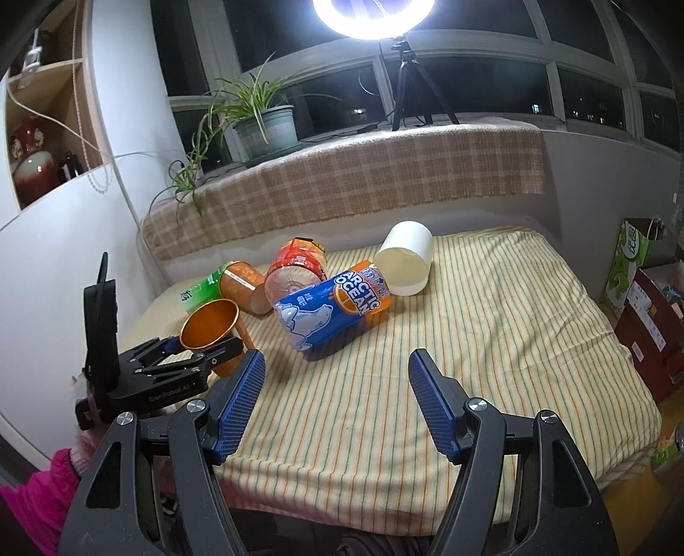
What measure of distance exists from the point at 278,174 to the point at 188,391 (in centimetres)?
40.0

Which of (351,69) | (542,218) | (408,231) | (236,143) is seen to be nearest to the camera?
(408,231)

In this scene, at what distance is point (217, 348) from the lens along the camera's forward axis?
21.4 centimetres

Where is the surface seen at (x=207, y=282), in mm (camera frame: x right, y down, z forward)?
(-219, -5, 409)

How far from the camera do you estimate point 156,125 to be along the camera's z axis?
0.57m

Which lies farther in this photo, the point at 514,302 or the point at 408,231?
the point at 408,231

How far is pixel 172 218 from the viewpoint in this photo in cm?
52.8

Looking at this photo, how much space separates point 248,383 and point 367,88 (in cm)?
121.7

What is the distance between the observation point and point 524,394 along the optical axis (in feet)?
0.58

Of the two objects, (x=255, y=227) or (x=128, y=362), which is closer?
(x=128, y=362)

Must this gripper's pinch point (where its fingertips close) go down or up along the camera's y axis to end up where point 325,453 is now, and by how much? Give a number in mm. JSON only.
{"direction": "down", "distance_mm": 108}

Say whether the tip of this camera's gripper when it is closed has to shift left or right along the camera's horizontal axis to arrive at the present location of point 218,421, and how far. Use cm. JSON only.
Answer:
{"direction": "left", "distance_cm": 3.9}

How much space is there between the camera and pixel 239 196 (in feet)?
1.58

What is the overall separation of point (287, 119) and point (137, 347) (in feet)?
1.75

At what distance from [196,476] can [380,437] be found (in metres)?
0.18

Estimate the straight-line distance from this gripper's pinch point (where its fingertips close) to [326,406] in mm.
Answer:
134

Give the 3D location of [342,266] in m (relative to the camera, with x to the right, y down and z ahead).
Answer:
(0.009, -0.032, 0.449)

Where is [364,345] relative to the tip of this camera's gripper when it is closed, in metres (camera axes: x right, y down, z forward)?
(0.030, 0.031, 0.161)

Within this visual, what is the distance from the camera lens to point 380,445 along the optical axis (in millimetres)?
189

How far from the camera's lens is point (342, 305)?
285 millimetres

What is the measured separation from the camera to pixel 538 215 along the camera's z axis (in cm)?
40.2

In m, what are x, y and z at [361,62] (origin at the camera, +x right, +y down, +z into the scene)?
(0.102, -0.933, 0.811)

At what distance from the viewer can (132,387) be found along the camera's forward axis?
0.456 feet

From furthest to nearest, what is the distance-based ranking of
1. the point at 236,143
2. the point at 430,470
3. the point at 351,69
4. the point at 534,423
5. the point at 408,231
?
the point at 236,143 > the point at 351,69 > the point at 408,231 > the point at 430,470 > the point at 534,423

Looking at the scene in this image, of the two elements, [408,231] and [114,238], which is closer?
[408,231]

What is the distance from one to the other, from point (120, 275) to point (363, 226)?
60.6cm

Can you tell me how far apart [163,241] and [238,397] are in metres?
0.66
